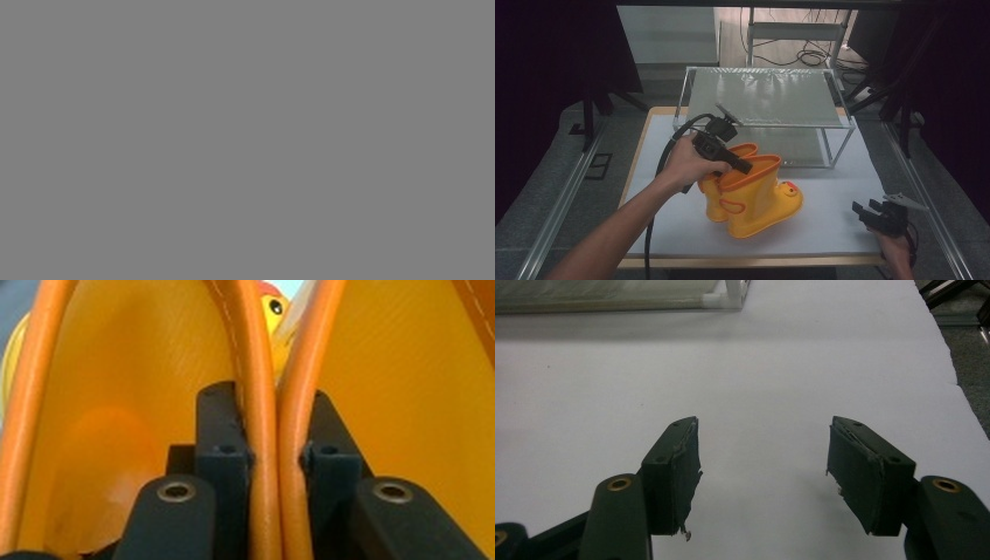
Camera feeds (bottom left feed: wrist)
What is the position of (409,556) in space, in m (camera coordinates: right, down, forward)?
(0.022, 0.018, 0.063)

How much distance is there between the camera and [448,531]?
68mm

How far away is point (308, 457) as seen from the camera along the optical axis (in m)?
0.088

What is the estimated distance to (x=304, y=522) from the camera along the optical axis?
8.6 cm

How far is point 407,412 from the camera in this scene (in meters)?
0.187

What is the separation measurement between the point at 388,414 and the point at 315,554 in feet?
0.365

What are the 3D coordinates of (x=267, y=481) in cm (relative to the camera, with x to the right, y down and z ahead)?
(0.4, 1.2, 8.8)

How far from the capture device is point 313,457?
0.282 feet

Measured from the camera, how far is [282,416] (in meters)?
0.095

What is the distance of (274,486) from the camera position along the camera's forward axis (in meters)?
0.089

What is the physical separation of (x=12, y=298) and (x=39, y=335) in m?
0.265

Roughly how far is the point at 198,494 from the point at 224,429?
2.1cm

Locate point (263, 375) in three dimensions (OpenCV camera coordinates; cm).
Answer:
(0.3, -0.9, 10.0)

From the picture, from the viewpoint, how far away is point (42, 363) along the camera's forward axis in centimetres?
9.2

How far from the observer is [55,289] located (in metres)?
0.099

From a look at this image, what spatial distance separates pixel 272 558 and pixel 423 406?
0.412 feet
